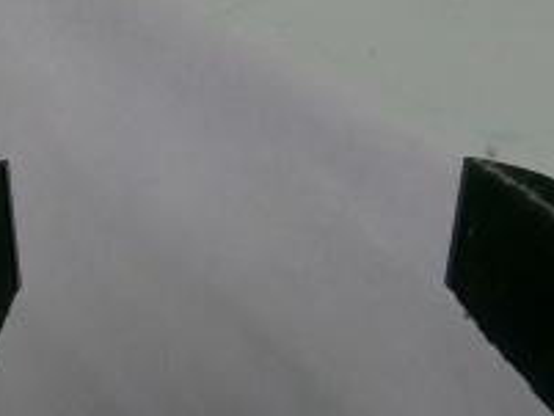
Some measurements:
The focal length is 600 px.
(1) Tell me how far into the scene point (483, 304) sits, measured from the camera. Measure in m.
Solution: From where the picture was taken, point (483, 304) is about 0.099 metres away.
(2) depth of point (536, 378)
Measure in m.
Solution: The range from the camera to point (536, 378) is 0.089 metres.
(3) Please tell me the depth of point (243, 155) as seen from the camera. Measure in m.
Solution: In camera coordinates, point (243, 155) has a depth of 0.210 metres.
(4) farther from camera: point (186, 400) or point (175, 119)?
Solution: For point (186, 400) versus point (175, 119), the deeper object is point (175, 119).
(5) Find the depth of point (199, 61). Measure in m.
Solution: From the lens, point (199, 61) is about 0.236 metres away.
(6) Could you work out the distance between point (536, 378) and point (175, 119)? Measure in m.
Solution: The Euclidean distance from point (536, 378) to point (175, 119) measures 0.157 metres.
